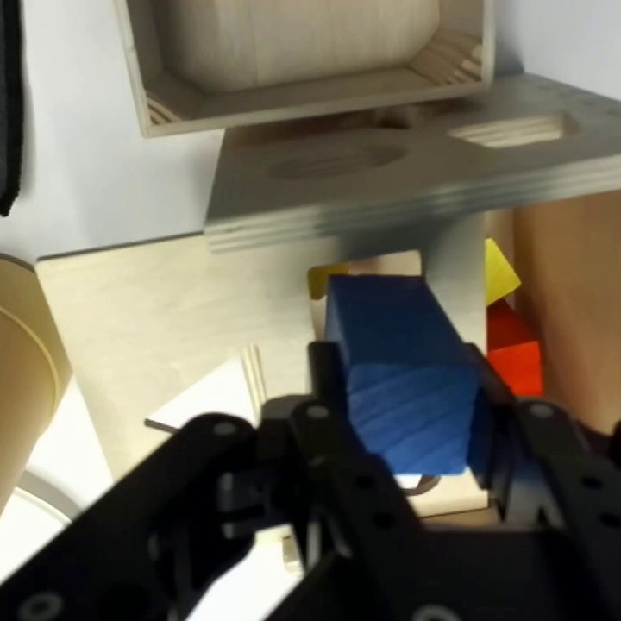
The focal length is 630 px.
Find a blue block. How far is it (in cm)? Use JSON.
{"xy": [412, 376], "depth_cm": 14.1}
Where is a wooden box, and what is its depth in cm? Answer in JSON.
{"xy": [236, 61], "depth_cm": 28.4}
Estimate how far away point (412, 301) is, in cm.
17.2
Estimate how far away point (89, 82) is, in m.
0.29
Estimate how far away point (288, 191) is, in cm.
18.4
